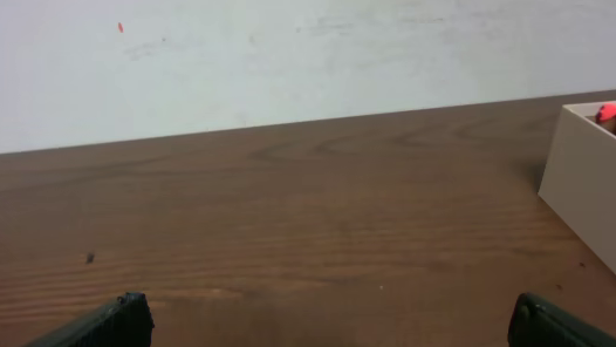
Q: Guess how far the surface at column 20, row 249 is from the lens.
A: Estimated at 40.2 centimetres.
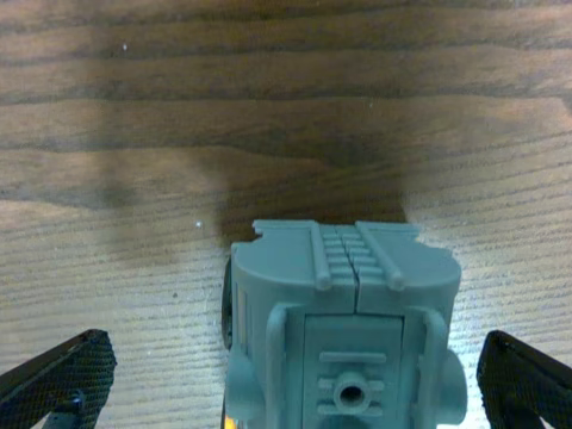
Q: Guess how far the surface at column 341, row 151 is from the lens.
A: Estimated at 13.0 centimetres.
